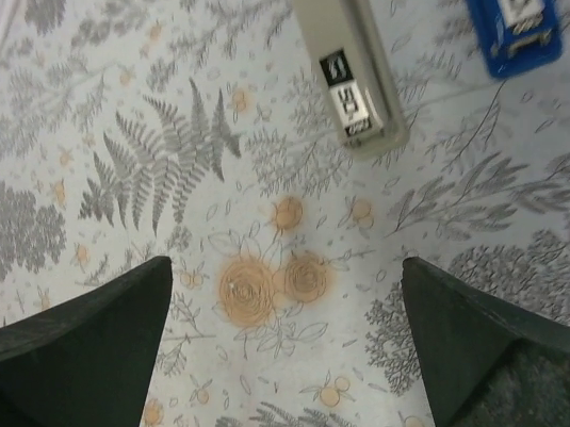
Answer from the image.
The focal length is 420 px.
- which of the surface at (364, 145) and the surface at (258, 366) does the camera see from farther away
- It's the surface at (258, 366).
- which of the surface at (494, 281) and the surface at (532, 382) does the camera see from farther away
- It's the surface at (494, 281).
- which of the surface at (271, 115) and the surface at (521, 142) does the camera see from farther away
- It's the surface at (271, 115).
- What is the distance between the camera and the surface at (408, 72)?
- It's roughly 0.222 m from the lens.
